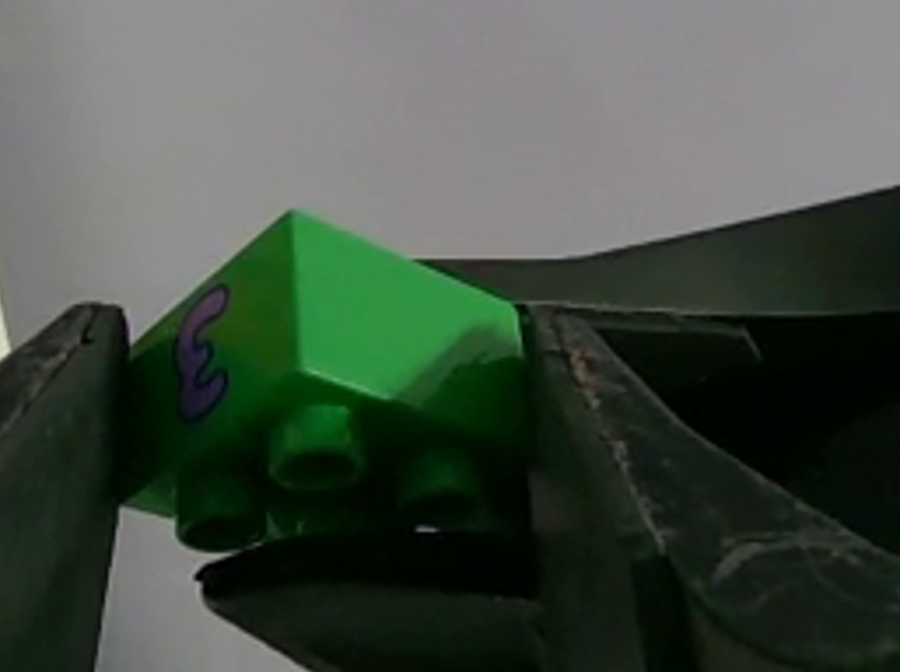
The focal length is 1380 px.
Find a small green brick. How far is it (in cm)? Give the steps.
Location: (337, 386)
Edge pixels: (309, 219), (340, 526)
Apparent size = sqrt((340 - 309)^2 + (526 - 219)^2) = 309 px
Real size: about 3.1 cm
Distance from the camera = focal length * real size / apparent size = 1380 * 3.1 / 309 = 13.8 cm
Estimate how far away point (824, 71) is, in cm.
55.8
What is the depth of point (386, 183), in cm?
60.2
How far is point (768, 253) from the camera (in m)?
0.180
